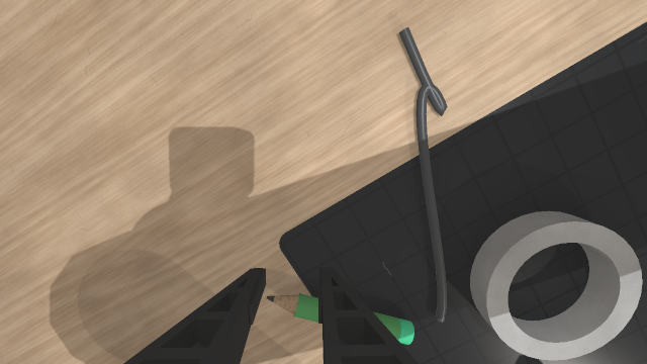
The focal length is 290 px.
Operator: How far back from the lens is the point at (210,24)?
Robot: Roughly 195 millimeters.
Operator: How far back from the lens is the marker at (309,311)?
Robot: Roughly 215 millimeters.
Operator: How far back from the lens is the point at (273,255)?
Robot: Roughly 225 millimeters.
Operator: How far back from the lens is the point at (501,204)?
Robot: Roughly 215 millimeters.
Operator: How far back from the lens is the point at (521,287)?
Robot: Roughly 227 millimeters.
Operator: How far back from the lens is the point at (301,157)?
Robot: Roughly 211 millimeters.
